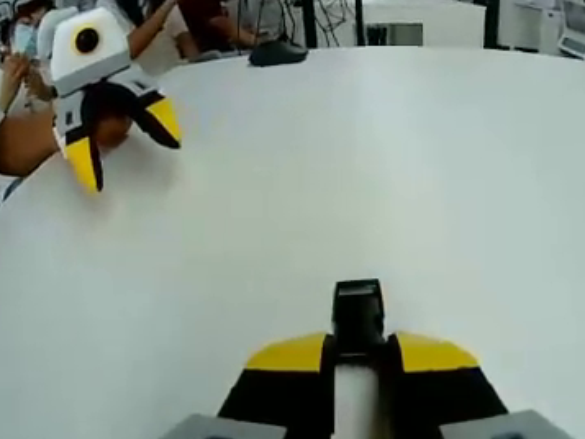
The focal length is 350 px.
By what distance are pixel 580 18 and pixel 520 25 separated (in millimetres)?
1608

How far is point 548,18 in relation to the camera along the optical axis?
2.410 meters

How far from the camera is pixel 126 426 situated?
0.391ft

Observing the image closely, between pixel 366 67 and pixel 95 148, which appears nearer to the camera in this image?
pixel 95 148

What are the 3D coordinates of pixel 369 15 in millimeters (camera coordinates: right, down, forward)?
(409, -1202, 1767)

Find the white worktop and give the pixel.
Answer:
[498, 205]

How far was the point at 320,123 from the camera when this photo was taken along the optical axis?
33.2 cm

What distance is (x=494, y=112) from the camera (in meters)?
0.308

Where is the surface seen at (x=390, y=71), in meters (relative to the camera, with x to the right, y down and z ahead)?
(0.135, -0.212, 0.452)

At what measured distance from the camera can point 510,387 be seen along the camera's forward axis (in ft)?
0.354

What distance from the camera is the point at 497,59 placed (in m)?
0.471

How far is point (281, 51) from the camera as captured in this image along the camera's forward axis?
52.7cm

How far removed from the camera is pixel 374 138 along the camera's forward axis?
29.6cm

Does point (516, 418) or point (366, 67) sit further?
point (366, 67)

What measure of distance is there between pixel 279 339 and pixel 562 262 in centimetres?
15.3

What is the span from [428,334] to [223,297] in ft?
0.331

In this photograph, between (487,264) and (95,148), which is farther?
(95,148)

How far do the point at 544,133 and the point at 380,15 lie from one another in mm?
1875
